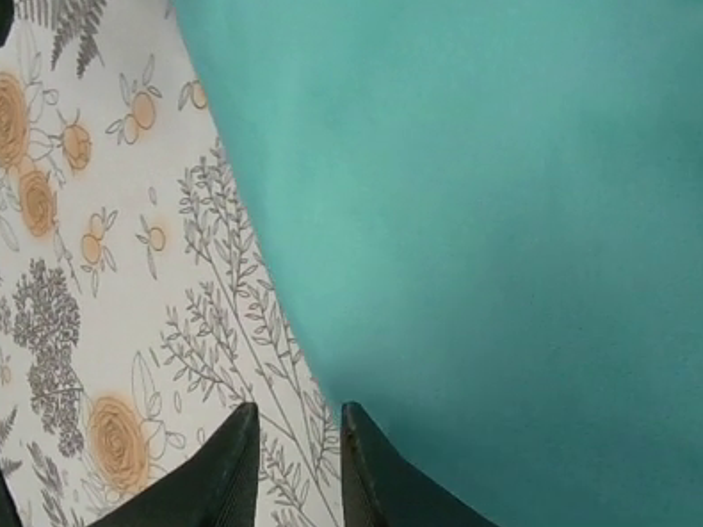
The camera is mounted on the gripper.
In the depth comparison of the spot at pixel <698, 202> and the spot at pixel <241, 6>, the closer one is the spot at pixel <698, 202>.
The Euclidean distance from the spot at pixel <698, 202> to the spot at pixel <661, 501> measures 2 in.
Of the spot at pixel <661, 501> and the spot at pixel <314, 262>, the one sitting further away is the spot at pixel <314, 262>.
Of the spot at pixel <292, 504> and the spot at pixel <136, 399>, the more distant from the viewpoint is the spot at pixel <136, 399>.
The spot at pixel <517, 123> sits 6 in from the camera.
